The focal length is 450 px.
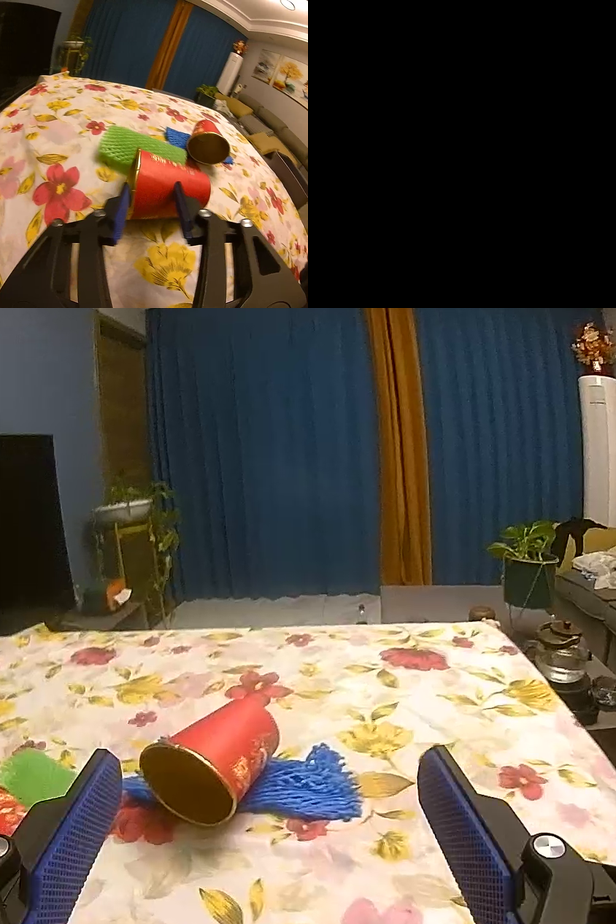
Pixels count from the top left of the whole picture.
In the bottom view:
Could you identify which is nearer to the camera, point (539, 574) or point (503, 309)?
point (539, 574)

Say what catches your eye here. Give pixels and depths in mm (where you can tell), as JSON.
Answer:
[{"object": "blue foam net", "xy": [314, 784]}, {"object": "flowered table", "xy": [344, 894], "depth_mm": 220}]

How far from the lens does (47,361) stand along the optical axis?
1.75 meters

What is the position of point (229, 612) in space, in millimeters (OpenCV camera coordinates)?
(-550, -25, 3151)

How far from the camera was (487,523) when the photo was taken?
121.84 inches

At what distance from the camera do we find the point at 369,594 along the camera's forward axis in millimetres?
3282

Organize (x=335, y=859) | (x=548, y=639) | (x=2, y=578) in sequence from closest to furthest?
(x=335, y=859) → (x=548, y=639) → (x=2, y=578)

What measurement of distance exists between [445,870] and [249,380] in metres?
3.34

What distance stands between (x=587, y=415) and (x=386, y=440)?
1.57m

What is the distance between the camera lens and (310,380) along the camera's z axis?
292.8 centimetres

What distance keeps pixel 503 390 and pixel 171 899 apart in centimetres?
350.9

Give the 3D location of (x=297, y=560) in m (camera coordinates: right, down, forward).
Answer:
(-0.070, -0.410, 3.307)

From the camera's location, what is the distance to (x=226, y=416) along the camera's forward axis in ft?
9.98

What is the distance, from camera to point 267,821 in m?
0.28

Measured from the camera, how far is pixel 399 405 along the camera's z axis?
2.93 m

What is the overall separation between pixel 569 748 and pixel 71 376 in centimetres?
265.6

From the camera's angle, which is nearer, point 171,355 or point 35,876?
point 35,876

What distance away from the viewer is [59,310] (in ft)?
5.79
